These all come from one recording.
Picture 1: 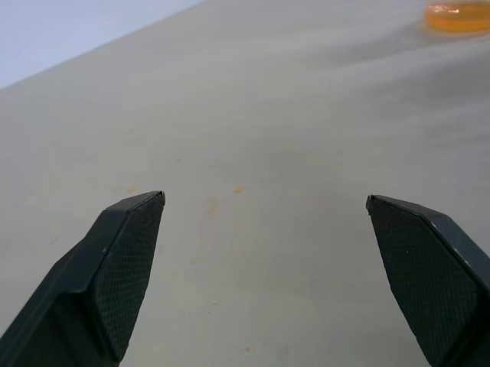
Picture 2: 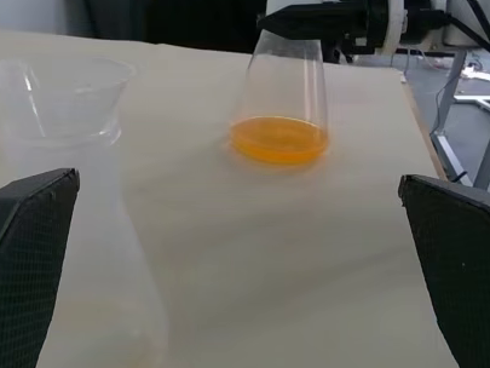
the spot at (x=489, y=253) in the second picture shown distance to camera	0.07 m.
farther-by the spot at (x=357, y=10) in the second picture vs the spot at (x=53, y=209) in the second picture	0.27 m.
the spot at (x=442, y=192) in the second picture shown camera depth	0.09 m.
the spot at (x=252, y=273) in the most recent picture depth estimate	0.29 m.
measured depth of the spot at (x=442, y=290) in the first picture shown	0.06 m.
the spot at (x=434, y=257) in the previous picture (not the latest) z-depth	0.07 m.
